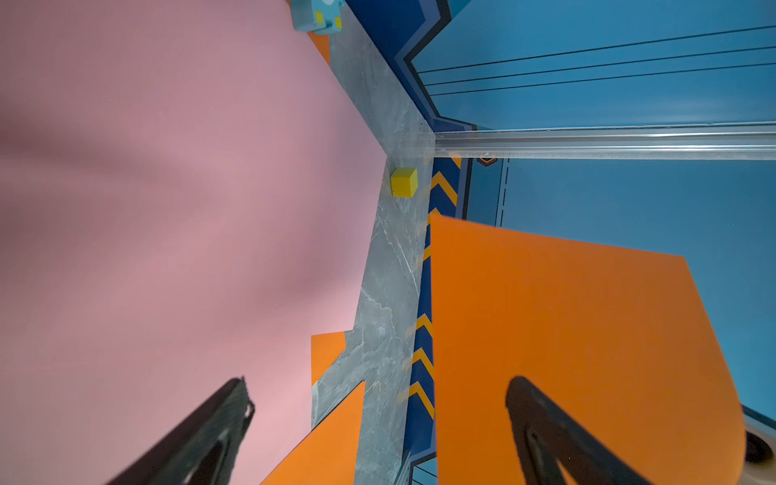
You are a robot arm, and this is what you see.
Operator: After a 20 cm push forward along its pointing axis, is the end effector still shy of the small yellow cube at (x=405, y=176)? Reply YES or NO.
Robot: YES.
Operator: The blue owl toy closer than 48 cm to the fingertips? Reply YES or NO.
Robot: YES.
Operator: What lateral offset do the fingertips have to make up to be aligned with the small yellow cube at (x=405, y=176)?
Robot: 3.5 cm right.
